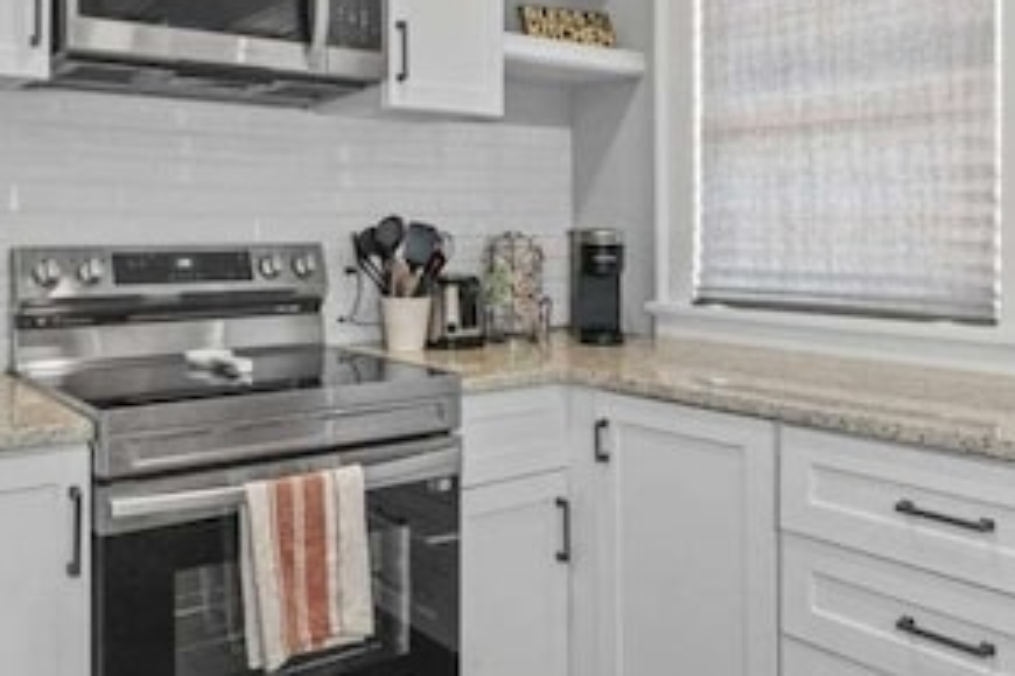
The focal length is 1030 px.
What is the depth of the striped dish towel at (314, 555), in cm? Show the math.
Edge pixels: (299, 473), (311, 655)
True span ≈ 34.6 cm
Span in the image = √((311 − 299)² + (655 − 473)²) = 182 px
Depth = focal length × true span ÷ span in the image = 1030 × 34.6 ÷ 182 = 195.8 cm
